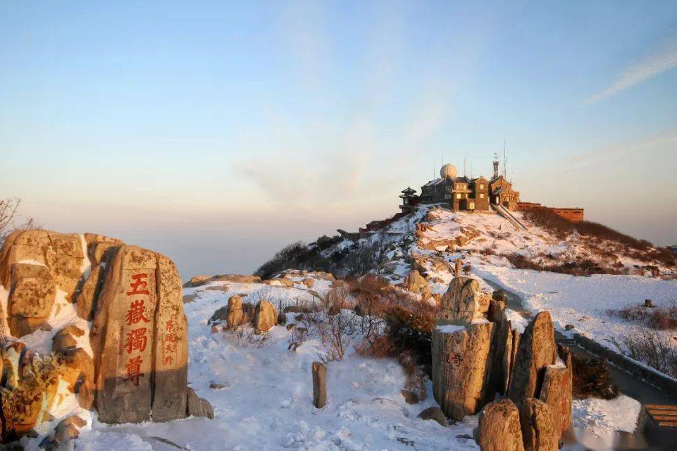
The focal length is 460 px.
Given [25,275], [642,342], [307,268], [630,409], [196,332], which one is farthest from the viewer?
[307,268]

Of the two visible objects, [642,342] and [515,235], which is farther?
[515,235]

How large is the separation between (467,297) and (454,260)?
24.8 meters

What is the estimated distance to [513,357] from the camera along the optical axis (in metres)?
9.28

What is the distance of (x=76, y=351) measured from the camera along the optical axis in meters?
6.61

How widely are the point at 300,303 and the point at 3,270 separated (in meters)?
9.71

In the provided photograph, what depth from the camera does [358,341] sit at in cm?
1193

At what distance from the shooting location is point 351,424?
8.24 metres

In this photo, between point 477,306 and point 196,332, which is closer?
point 477,306

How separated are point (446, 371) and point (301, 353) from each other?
3.69 meters

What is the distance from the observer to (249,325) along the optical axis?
12940 mm

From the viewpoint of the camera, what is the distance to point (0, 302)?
6.77m

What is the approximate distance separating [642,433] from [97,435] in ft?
33.3

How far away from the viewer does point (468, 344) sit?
9.01 meters

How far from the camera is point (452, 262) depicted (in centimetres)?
3291

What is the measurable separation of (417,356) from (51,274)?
7864 mm

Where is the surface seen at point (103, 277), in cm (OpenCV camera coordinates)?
(-387, 86, 740)

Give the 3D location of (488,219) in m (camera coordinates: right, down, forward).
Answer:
(16.20, -0.62, 50.07)

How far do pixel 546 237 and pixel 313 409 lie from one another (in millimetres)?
43405

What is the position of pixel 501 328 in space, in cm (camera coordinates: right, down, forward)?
(334, 212, 947)

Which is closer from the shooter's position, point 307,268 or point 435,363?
point 435,363

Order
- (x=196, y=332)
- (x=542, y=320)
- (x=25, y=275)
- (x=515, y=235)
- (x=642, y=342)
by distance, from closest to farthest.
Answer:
(x=25, y=275) < (x=542, y=320) < (x=196, y=332) < (x=642, y=342) < (x=515, y=235)

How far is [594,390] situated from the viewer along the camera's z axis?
10.5m
